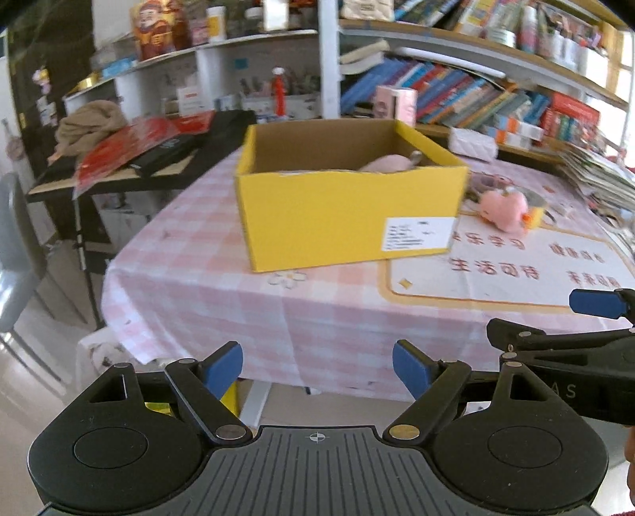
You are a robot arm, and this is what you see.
### Could you estimate how far the spot at pixel <69, 226> is from the camera? (Unit: mm)
about 1698 millimeters

### Please report the distance between the lens and the spot at pixel <244, 444>. (Unit: mm)
about 56 millimeters

### What is the Euclidean distance between the spot at pixel <339, 28> and the spot at pixel <386, 232>? (Unit: mm)
about 641 millimeters

### How far off is the spot at pixel <556, 288> from whoever took this picture? (Unit: mm)
about 296 millimeters

### Camera-to-spot at pixel <339, 28> range? (Unit: mm)
about 569 millimeters

